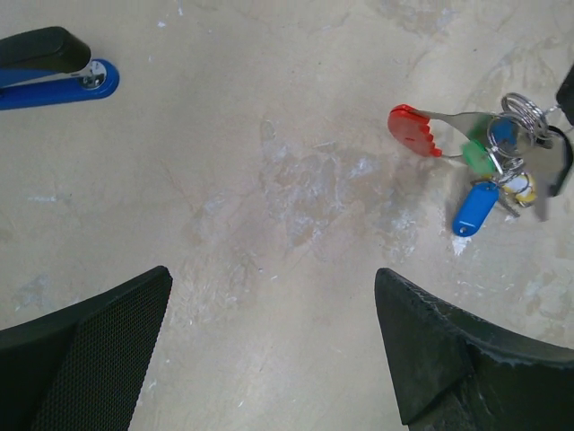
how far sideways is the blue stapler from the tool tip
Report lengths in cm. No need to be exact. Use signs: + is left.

+19

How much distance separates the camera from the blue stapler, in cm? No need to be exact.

28

